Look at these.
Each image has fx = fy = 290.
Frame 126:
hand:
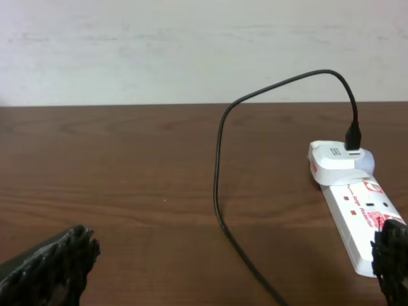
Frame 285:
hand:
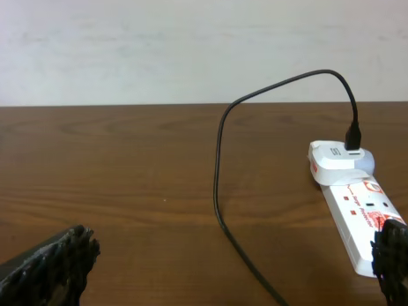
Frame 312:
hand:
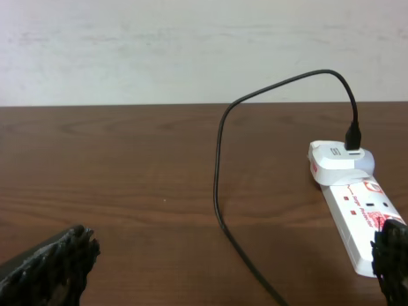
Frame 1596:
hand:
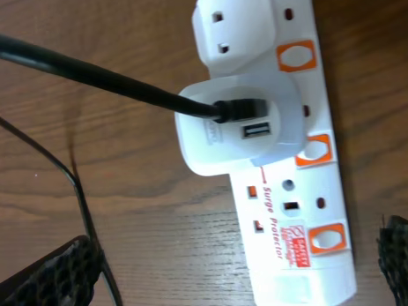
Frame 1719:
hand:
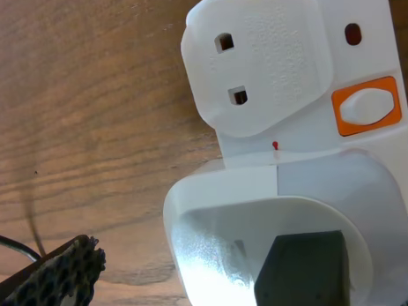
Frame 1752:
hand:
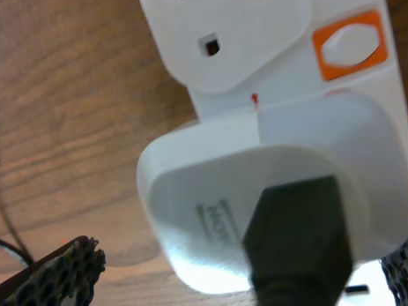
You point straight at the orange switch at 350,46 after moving 36 millimeters to the right and 63 millimeters up.
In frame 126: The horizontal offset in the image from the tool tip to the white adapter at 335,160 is 122 millimeters to the right.
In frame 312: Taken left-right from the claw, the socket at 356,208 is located 133 millimeters to the right.
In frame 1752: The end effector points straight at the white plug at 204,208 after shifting 5 millimeters to the left and 28 millimeters up.
